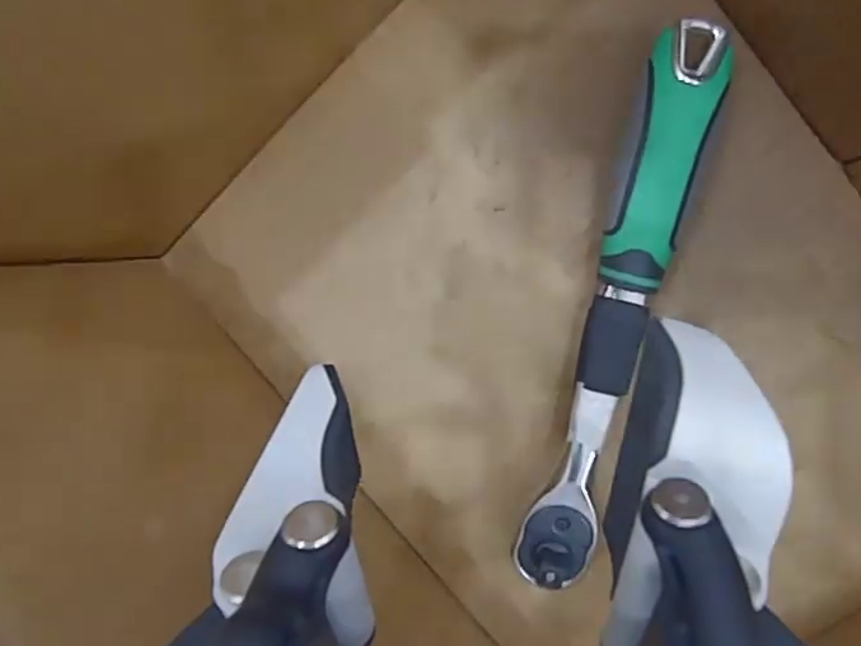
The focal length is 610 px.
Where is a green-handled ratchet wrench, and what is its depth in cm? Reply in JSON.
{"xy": [691, 62], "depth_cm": 18.6}
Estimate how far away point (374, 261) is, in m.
0.24
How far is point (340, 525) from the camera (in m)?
0.08
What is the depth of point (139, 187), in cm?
20.1
